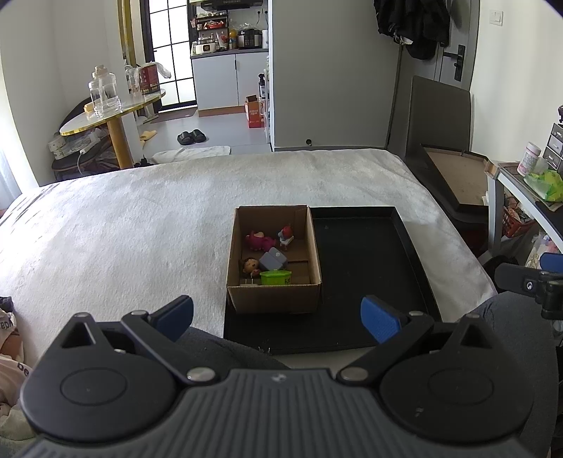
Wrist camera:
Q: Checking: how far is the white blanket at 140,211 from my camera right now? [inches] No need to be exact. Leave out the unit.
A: 28
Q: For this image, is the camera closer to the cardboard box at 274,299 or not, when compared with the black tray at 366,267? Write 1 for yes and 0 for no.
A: 1
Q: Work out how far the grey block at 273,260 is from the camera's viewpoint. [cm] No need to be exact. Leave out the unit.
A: 50
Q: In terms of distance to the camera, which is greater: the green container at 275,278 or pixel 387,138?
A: pixel 387,138
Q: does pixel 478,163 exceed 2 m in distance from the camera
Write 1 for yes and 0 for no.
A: 0
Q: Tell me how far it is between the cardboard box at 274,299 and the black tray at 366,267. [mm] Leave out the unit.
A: 232
